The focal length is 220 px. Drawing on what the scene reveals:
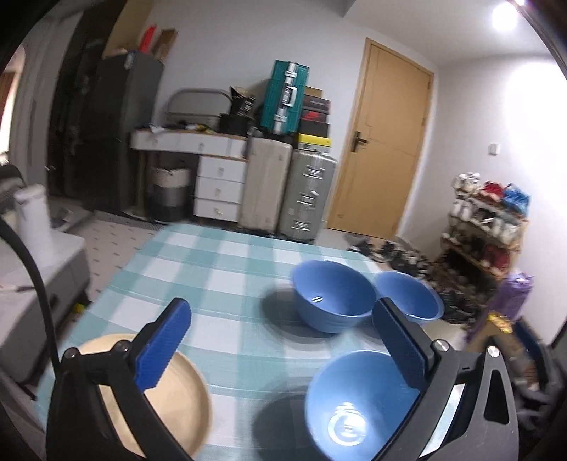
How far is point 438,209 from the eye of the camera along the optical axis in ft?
5.870

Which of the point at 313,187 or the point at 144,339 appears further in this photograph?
the point at 313,187

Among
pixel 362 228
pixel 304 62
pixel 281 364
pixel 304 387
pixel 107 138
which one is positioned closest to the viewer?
pixel 304 387

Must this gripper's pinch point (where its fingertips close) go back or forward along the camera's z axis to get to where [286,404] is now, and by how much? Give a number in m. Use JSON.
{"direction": "forward", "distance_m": 0.095}

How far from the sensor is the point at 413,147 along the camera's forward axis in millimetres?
1958

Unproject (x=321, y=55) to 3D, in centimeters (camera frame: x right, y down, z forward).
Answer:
(37.8, -171.9, 153.7)

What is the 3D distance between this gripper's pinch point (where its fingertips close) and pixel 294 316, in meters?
0.291

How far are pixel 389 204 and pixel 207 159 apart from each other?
6.290ft

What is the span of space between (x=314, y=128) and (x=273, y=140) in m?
0.359

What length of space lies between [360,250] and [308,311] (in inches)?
59.87

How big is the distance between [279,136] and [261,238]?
3.599ft

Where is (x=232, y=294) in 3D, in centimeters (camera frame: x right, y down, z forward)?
(-9.7, 11.7, 41.5)

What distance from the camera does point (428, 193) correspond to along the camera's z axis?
6.394 ft

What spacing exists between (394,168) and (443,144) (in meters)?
0.667

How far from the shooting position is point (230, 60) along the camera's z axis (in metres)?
1.504

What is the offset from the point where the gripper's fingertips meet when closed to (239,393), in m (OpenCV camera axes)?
(-0.056, 0.173, 0.097)

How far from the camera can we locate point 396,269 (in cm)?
169.2

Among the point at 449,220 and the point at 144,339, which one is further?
the point at 449,220

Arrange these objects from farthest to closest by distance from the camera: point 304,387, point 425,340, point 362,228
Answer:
1. point 362,228
2. point 304,387
3. point 425,340

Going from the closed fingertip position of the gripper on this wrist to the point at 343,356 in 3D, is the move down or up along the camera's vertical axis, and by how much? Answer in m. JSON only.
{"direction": "down", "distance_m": 0.111}

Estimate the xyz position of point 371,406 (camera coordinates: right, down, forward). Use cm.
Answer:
(12.2, 23.3, 21.0)

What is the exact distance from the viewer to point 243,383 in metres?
0.245

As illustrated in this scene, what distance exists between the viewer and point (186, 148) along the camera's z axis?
1.400m

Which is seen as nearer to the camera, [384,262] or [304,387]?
[304,387]

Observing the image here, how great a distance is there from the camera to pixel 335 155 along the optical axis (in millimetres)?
1970

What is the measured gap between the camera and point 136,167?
1.582 m

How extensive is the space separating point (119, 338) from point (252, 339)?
21.0 cm
